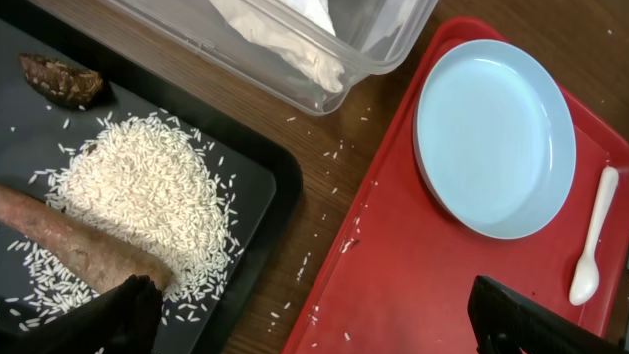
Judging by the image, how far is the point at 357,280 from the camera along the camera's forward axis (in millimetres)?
262

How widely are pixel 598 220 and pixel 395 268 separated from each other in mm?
248

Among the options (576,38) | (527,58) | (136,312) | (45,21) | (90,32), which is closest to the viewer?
(136,312)

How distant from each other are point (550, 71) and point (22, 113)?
1.572ft

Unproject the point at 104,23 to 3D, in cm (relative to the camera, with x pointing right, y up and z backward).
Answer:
(-14.8, 10.8, -22.6)

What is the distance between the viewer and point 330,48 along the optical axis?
16.4cm

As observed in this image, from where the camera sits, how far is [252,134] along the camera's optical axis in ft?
0.701

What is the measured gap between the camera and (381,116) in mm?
285

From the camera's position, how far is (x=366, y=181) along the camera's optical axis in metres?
0.267

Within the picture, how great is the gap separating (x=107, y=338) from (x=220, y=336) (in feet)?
0.505

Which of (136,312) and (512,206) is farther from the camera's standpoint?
(512,206)

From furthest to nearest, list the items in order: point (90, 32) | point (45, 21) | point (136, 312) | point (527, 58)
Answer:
point (527, 58)
point (90, 32)
point (45, 21)
point (136, 312)

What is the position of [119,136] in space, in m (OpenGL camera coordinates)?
(-0.133, 0.028, -0.219)

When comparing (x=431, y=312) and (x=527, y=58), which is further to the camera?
(x=527, y=58)

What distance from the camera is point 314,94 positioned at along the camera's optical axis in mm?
260

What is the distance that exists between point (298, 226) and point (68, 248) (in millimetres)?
147

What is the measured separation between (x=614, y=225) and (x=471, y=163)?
7.74 inches

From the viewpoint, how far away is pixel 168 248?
0.221m

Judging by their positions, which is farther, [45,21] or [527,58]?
[527,58]

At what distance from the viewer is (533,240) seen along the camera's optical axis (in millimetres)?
321

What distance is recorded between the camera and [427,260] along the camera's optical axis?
0.283 metres

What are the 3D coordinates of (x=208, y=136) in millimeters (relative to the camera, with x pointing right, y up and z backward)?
(-78, 30, -237)

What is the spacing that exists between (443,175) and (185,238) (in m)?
0.222
